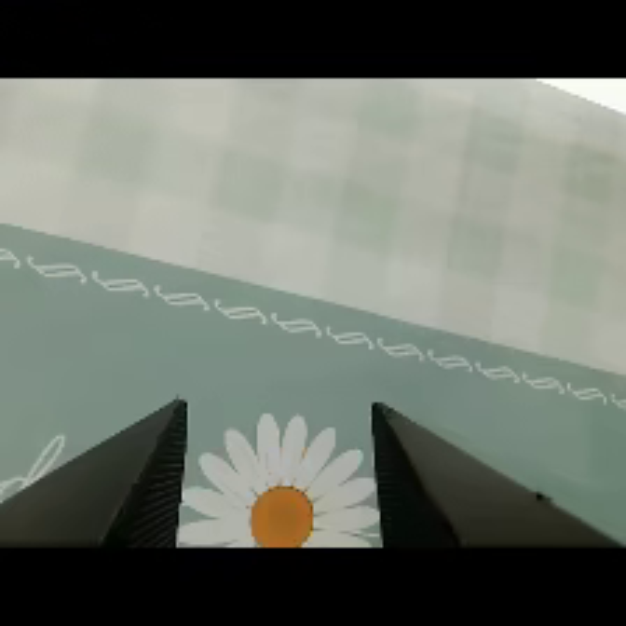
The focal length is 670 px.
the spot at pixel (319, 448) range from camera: 395 mm
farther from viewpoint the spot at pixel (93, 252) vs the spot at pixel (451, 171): The spot at pixel (451, 171)
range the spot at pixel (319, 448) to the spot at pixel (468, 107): 249 mm
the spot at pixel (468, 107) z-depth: 453 mm
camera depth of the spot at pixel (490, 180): 451 mm
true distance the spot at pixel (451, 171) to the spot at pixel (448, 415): 160 mm
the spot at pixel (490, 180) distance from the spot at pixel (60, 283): 283 mm
